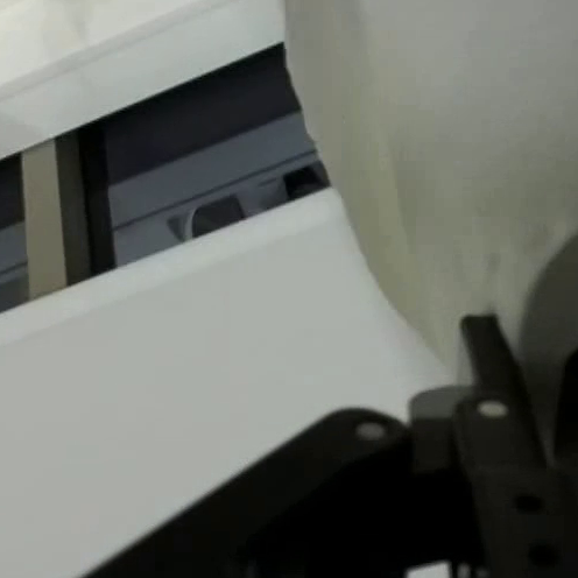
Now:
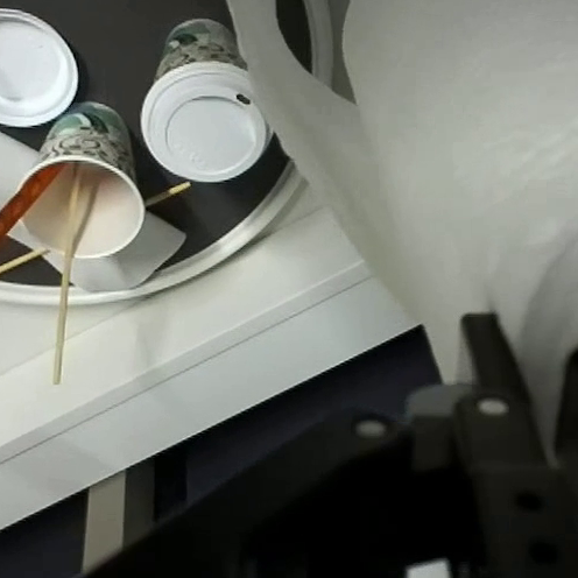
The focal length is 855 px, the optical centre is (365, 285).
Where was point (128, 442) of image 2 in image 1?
[57, 114]
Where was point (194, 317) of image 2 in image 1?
[115, 3]
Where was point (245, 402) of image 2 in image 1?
[162, 85]
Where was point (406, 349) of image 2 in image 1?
hidden
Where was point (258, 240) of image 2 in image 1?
out of view
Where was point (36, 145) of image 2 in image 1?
out of view
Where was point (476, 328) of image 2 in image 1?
on the gripper
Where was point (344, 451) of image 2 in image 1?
on the gripper
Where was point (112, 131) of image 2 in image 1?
out of view
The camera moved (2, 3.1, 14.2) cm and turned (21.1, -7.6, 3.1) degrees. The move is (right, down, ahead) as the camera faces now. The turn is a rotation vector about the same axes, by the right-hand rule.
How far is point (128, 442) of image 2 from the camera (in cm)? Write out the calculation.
Match in image 1: (57, 114)
Lens distortion: small
With the camera's turn undone = (57, 114) rotated by (-21.1, 7.6, -3.1) degrees = (181, 447)
Parallax in x = 181 - 128 = 53 px
Pixels from centre = 181 - 365 = -184 px
Depth = (focal length * move right - pixels from centre * move ahead) / parallax = (855 * 2 - (-184) * 14.2) / 53 = (1710 - (-2612.8)) / 53 = 4322.8 / 53 = 81.6 cm
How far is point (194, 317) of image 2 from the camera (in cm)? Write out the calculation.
Match in image 1: (115, 3)
Lens distortion: small
With the camera's turn undone = (115, 3) rotated by (-21.1, 7.6, -3.1) degrees = (238, 341)
Parallax in x = 238 - 194 = 44 px
Pixels from centre = 238 - 365 = -127 px
Depth = (focal length * move right - pixels from centre * move ahead) / parallax = (855 * 2 - (-127) * 14.2) / 44 = (1710 - (-1803.4)) / 44 = 3513.4 / 44 = 79.9 cm
